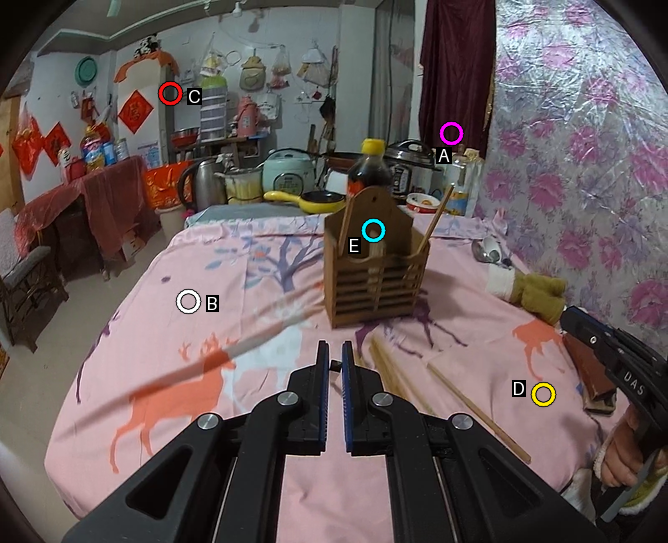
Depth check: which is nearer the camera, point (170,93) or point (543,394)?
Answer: point (543,394)
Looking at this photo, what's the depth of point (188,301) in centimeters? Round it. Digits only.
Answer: 41
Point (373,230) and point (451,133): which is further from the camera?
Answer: point (451,133)
